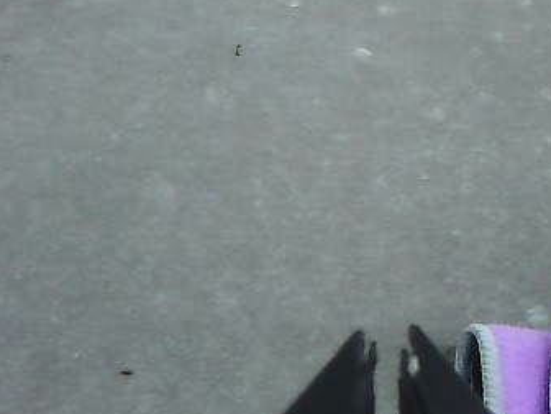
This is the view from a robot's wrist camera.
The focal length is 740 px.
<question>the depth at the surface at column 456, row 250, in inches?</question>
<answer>Somewhere near 12.5 in.</answer>
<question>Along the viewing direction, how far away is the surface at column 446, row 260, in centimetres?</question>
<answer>31.2 cm from the camera.</answer>
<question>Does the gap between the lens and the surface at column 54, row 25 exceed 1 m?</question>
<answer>nope</answer>
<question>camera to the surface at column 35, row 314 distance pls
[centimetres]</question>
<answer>About 28.6 cm from the camera.</answer>
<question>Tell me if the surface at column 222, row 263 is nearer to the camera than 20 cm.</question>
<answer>nope</answer>
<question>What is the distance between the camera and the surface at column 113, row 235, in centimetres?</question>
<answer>Somewhere near 32.1 cm.</answer>
